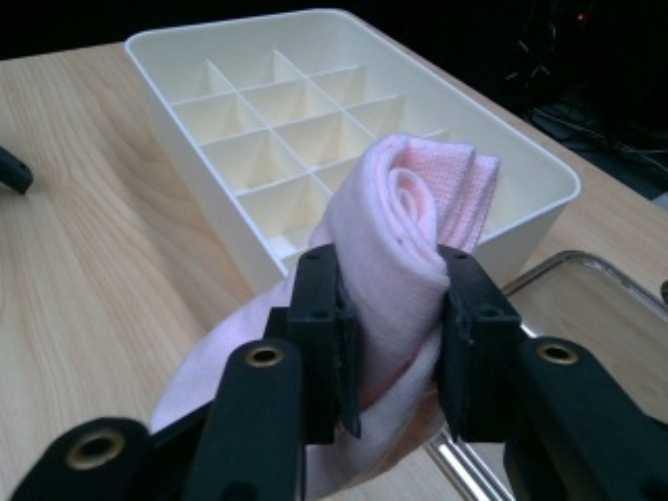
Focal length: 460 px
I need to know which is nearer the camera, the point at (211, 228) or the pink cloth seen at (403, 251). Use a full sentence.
In the depth comparison of the point at (211, 228) and the pink cloth seen at (403, 251), the closer one is the pink cloth seen at (403, 251).
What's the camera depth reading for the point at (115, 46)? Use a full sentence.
The point at (115, 46) sits 0.496 m from the camera.
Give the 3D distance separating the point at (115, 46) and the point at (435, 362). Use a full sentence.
The point at (435, 362) lies at a distance from the point at (115, 46) of about 0.541 m.
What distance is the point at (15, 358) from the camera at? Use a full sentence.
The point at (15, 358) has a depth from the camera of 0.245 m.
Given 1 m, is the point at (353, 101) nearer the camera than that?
yes
